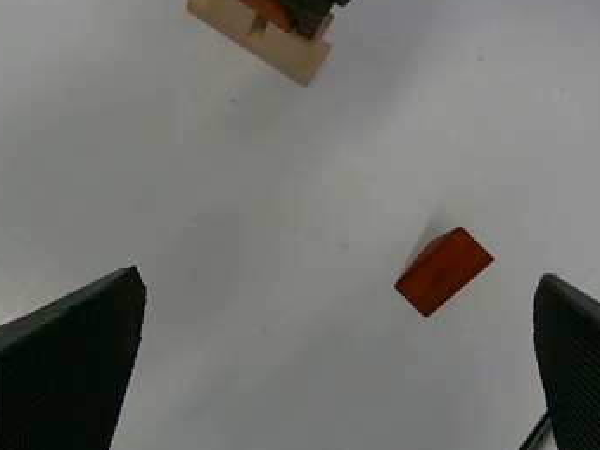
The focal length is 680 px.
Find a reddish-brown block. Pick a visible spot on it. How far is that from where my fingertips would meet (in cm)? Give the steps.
Where the fingertips would meet: pixel (333, 284), depth ≈ 14.9 cm
Reddish-brown block: pixel (453, 258), depth ≈ 40.9 cm
Forward = object depth − fingertip depth = 40.9 − 14.9 = 26.0 cm
Right of the fingertips ≈ 6.2 cm
Down from the fingertips ≈ 1.6 cm
Total distance = √(forward² + right² + down²) = √(26.0² + 6.2² + 1.6²) = 26.8 cm
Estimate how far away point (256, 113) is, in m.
0.424
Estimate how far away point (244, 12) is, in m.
0.400
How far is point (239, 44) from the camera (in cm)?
43.0
